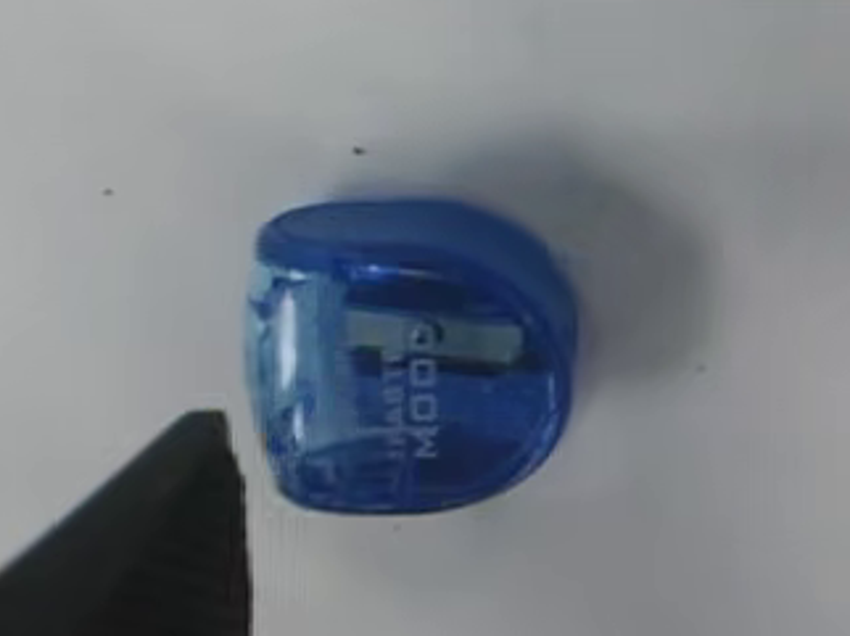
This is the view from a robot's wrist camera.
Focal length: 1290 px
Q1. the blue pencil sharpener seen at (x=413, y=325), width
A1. 1.5 in

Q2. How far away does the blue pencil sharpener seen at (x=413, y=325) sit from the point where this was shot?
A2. 6.0 in

